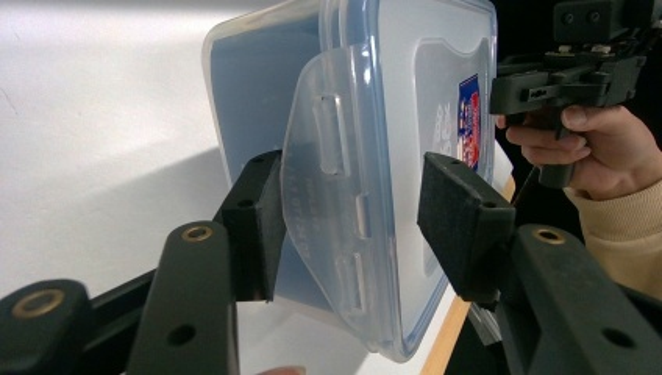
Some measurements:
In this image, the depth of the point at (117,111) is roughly 15.1 cm.
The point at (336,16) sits 9.2 cm from the camera.
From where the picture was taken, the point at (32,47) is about 13.9 cm away.
